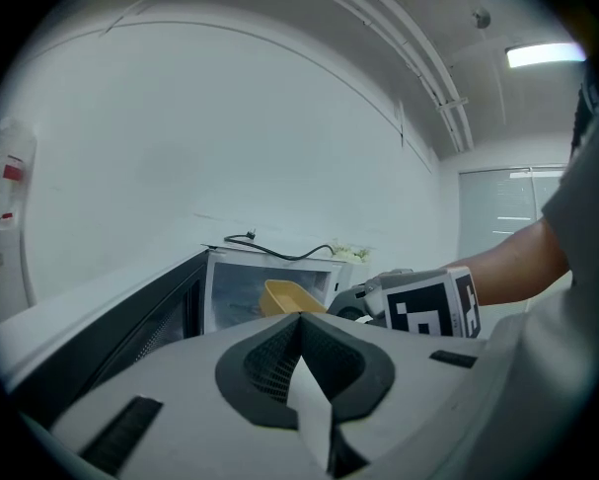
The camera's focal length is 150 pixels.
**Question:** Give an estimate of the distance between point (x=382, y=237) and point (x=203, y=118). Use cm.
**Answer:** My estimate is 127.5 centimetres.

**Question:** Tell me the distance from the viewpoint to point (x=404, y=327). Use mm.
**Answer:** Depth: 92 millimetres.

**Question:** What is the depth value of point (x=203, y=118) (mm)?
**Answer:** I'd estimate 467 millimetres.

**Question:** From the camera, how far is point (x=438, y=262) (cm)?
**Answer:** Around 181.8 centimetres.

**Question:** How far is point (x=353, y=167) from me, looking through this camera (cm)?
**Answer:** Looks like 84.7 centimetres.

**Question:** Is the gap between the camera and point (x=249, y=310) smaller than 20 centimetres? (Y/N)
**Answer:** N

